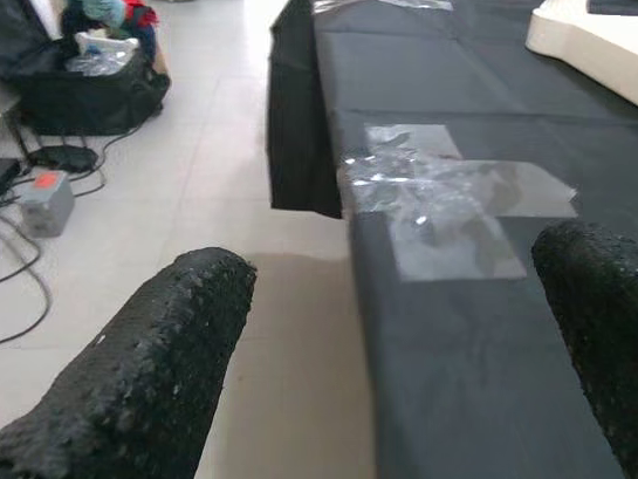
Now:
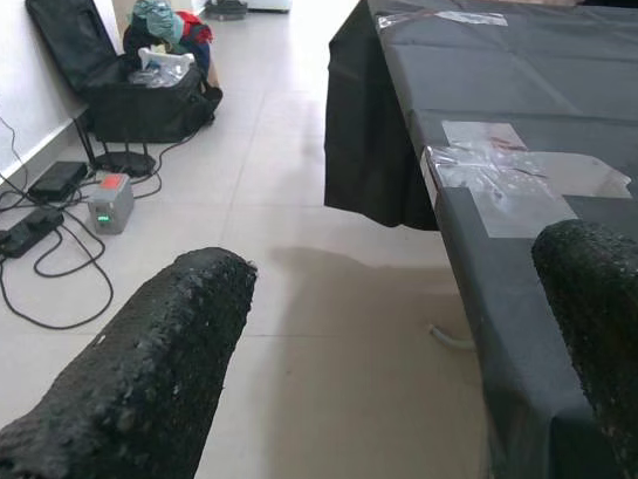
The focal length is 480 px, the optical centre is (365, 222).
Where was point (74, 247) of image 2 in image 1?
[5, 253]
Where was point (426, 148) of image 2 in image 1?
[343, 159]
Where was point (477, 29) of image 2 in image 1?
[418, 15]
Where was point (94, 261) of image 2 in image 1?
[28, 268]
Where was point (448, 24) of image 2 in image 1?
[388, 8]
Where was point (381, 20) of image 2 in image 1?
[316, 4]
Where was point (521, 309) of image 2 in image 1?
[430, 388]
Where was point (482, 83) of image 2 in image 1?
[419, 77]
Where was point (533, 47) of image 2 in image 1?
[479, 34]
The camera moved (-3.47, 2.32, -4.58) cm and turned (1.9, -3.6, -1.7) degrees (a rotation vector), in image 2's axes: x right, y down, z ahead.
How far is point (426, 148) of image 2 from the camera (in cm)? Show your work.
In image 1: (343, 159)
Lens distortion: small
With the camera's turn undone = (343, 159) rotated by (-1.9, 3.6, 1.7) degrees = (375, 175)
Parallax in x = 375 - 426 = -51 px
Pixels from centre = 375 - 365 = 10 px
Depth = (focal length * move right - pixels from centre * move ahead) / parallax = (480 * (-3.47) - 10 * (-4.58)) / (-51) = (-1665.6 - (-45.8)) / (-51) = -1619.8 / (-51) = 31.8 cm
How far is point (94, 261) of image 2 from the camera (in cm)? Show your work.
In image 1: (28, 268)
Lens distortion: small
With the camera's turn undone = (28, 268) rotated by (-1.9, 3.6, 1.7) degrees = (69, 273)
Parallax in x = 69 - 94 = -25 px
Pixels from centre = 69 - 365 = -296 px
Depth = (focal length * move right - pixels from centre * move ahead) / parallax = (480 * (-3.47) - (-296) * (-4.58)) / (-25) = (-1665.6 - 1355.68) / (-25) = -3021.28 / (-25) = 120.9 cm
